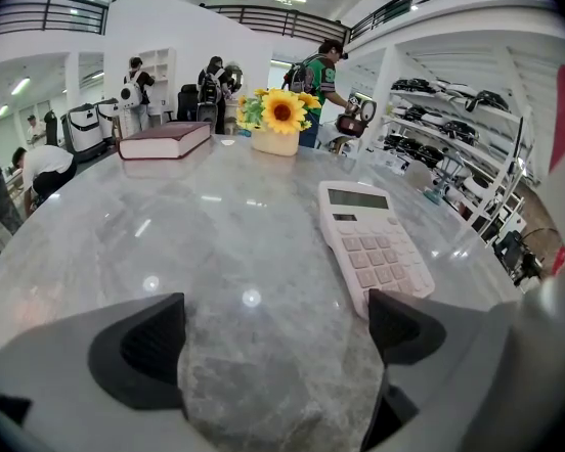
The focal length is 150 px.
Prompt: Estimate how far the calculator at (372,242) lies from the spot at pixel (365,215) in the physical scene.
Options: 2.5 cm | 4.0 cm | 1.6 cm | 1.0 cm
Response: 4.0 cm

Prompt: Tell me the distance from the viewpoint to the calculator at (372,242).
Options: 14.5 cm | 10.0 cm
Response: 14.5 cm

Prompt: Ranking the spot at pixel (358,141) and the dark red book at (165,140) by distance from the camera, which comes out farther?
Options: the spot at pixel (358,141) | the dark red book at (165,140)
Response: the spot at pixel (358,141)

Prompt: Is the spot at pixel (157,183) less than 10 cm from the camera?
Options: Yes | No
Response: No

Prompt: Is the gap between the camera and the spot at pixel (365,215) smaller than 32 cm?
Options: Yes | No
Response: Yes

Prompt: I'd like to know which is nearer the camera: the spot at pixel (265,254) or the spot at pixel (227,180).
Options: the spot at pixel (227,180) | the spot at pixel (265,254)
Response: the spot at pixel (265,254)

Prompt: Which one is more in the foreground, the spot at pixel (207,271) or the spot at pixel (191,172)?
Options: the spot at pixel (207,271) | the spot at pixel (191,172)
Response: the spot at pixel (207,271)

